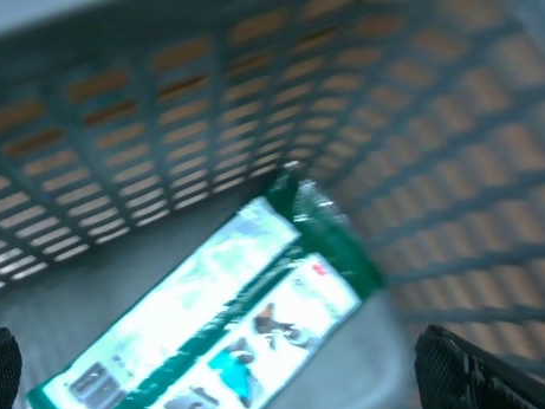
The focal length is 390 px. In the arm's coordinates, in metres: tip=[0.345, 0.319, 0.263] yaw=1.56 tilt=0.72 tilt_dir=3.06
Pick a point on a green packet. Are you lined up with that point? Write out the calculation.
Green packet: at (198, 356)
Where the gripper would land, going straight down: (200, 326)
Offset right in the picture ≈ -0.001 m
Offset up in the picture ≈ -0.024 m
Picture right, in the arm's axes = (cos(yaw), sin(yaw)) = (cos(1.56), sin(1.56)) = (0.011, 1.000)
Picture up, in the arm's axes = (-sin(yaw), cos(yaw)) = (-1.000, 0.011)
Move = offset right * picture right + offset up * picture up = -0.001 * (0.011, 1.000) + (-0.024) * (-1.000, 0.011) = (0.024, -0.001) m
Goal = tip + move = (0.345, 0.319) + (0.024, -0.001) = (0.369, 0.318) m
Length of the move = sqrt(0.024^2 + (-0.001)^2) = 0.024 m
Lined up (within 0.02 m)? 0.024 >= 0.02, so no
